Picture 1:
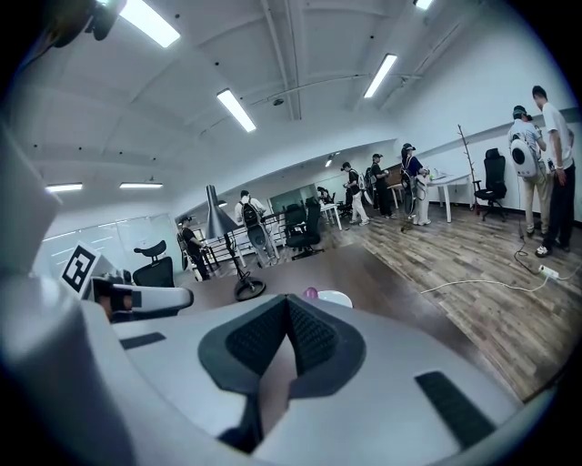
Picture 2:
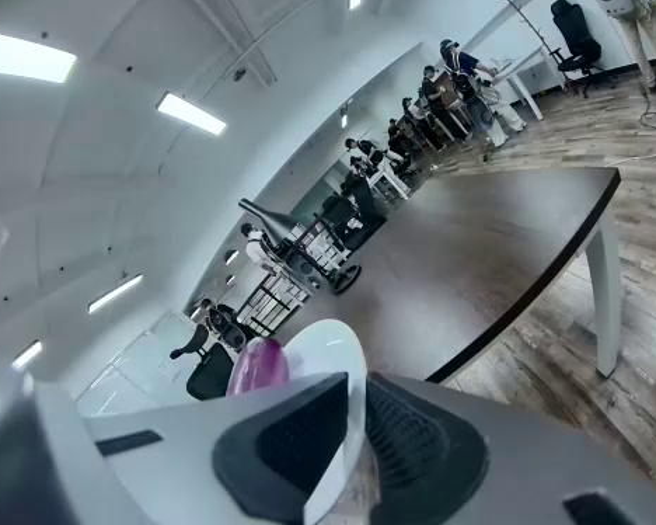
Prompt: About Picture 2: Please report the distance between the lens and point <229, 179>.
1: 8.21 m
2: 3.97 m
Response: 2

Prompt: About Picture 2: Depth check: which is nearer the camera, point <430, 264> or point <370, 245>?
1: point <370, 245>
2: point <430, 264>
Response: 2

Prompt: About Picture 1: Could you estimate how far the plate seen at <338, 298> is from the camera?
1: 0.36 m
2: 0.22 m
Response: 1

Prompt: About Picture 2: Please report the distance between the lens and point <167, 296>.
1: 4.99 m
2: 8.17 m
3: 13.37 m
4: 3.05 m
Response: 1

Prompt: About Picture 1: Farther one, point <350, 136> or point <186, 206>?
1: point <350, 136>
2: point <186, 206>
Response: 2

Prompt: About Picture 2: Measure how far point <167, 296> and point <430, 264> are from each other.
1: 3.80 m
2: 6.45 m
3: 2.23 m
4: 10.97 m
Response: 2

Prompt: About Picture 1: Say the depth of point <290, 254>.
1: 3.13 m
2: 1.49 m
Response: 1

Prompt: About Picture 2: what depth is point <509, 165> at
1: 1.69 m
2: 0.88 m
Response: 1

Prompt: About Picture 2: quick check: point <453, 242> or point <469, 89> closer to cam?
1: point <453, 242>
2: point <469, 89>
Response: 1

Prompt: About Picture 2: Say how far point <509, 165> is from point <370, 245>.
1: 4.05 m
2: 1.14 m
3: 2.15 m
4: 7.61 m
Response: 3

